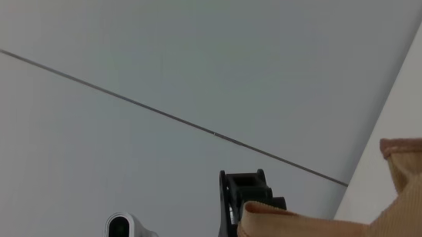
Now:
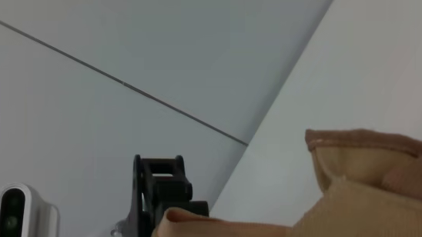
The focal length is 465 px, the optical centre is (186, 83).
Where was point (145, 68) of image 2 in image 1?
[233, 116]
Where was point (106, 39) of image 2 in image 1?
[194, 93]
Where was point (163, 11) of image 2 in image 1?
[244, 61]
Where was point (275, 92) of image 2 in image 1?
[369, 128]
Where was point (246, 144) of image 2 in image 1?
[346, 184]
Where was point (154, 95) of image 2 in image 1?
[245, 142]
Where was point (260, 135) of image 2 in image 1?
[360, 174]
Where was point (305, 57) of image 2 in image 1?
[395, 88]
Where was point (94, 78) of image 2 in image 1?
[186, 131]
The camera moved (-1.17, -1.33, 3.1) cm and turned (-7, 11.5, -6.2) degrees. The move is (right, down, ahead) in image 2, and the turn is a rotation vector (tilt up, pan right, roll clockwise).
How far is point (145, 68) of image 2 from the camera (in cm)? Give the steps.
Same point in image 1: (233, 116)
Lens distortion: small
Corrected for the turn = (233, 116) rotated by (7, -11.5, 6.2) degrees = (139, 59)
Disparity in y = 59 - 68 = -9 px, too small to triangulate
Estimated depth ~ 64.3 cm
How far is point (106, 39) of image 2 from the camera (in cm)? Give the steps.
Same point in image 1: (194, 93)
Lens distortion: small
Corrected for the turn = (194, 93) rotated by (7, -11.5, 6.2) degrees = (102, 31)
Disparity in y = 31 - 39 = -8 px, too small to triangulate
Estimated depth ~ 62.0 cm
